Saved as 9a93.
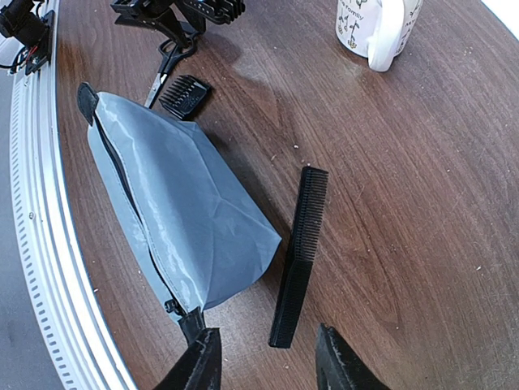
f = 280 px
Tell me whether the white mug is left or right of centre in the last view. right
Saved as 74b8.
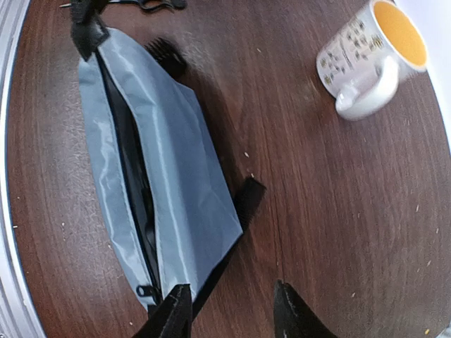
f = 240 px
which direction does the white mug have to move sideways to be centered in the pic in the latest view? left
